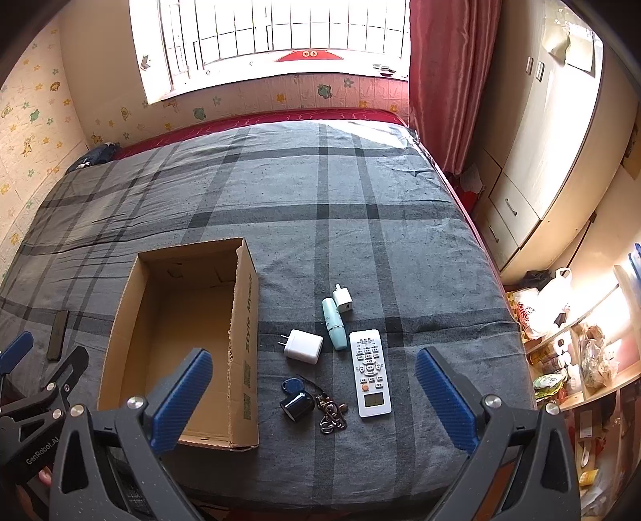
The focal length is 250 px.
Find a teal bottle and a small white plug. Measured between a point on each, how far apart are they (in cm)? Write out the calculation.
Teal bottle: at (333, 324), depth ≈ 37.9 cm
Small white plug: at (343, 301), depth ≈ 39.8 cm
Offset in the image plane ≈ 3.8 cm
Depth offset = 39.8 − 37.9 = 1.9 cm
Total distance = √(offset in the image plane² + depth offset²) = √(3.8² + 1.9²) = 4.2 cm
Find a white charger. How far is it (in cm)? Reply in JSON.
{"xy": [303, 346], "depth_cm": 35.7}
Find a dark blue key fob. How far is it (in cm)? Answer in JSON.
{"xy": [292, 385], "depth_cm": 34.0}
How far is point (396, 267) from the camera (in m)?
0.457
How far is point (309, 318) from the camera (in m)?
0.405
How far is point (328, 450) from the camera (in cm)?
28.1
